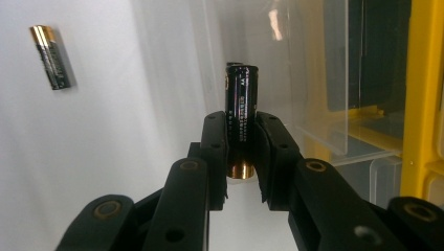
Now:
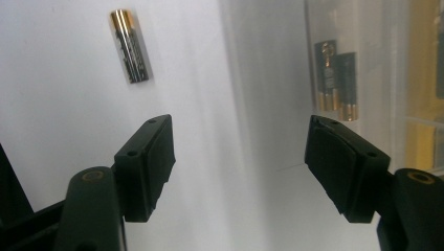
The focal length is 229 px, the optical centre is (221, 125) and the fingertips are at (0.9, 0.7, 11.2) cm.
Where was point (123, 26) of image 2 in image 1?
[42, 40]
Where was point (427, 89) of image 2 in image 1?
[322, 103]
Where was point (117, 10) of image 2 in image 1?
[36, 26]
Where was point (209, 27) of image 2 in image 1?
[127, 42]
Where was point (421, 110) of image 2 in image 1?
[315, 121]
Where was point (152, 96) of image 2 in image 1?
[76, 101]
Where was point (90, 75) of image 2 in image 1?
[16, 81]
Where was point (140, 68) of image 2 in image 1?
[60, 77]
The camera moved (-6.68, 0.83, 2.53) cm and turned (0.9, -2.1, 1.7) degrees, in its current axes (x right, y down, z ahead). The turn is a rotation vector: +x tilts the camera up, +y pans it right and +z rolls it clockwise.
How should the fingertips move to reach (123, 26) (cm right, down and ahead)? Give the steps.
Match in image 1: (42, 40)
Lens distortion: small
Corrected for the turn = (42, 40) rotated by (-0.9, 2.1, -1.7) degrees = (54, 51)
Parallax in x = 54 - 123 = -69 px
Pixels from centre = 54 - 221 = -167 px
Depth = (focal length * move right - pixels from centre * move ahead) / parallax = (229 * (-6.68) - (-167) * 2.53) / (-69) = (-1529.72 - (-422.51)) / (-69) = -1107.21 / (-69) = 16.0 cm
Right of the camera = (x - centre x) * depth / focal length = (123 - 221) * 16.0 / 229 = -6.8 cm
Down from the camera = (y - centre y) * depth / focal length = (26 - 125) * 16.0 / 229 = -6.9 cm
Offset = (right, down, depth) - fingertips = (-6.8, -6.9, 16.0) - (0.9, 0.7, 11.2) = (-7.7, -7.6, 4.8) cm
Would closing now pinch that exact spot? no
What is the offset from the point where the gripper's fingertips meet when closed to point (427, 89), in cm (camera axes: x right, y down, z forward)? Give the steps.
Match in image 1: (322, 103)
Lens distortion: small
Corrected for the turn = (322, 103) rotated by (-0.9, 2.1, -1.7) degrees = (331, 103)
Parallax in x = 331 - 427 = -96 px
Pixels from centre = 331 - 221 = 110 px
Depth = (focal length * move right - pixels from centre * move ahead) / parallax = (229 * (-6.68) - 110 * 2.53) / (-96) = (-1529.72 - 278.3) / (-96) = -1808.02 / (-96) = 18.8 cm
Right of the camera ≈ 17.1 cm
Down from the camera ≈ -3.0 cm
Offset = (right, down, depth) - fingertips = (17.1, -3.0, 18.8) - (0.9, 0.7, 11.2) = (16.2, -3.7, 7.6) cm
Would closing now pinch that exact spot? no
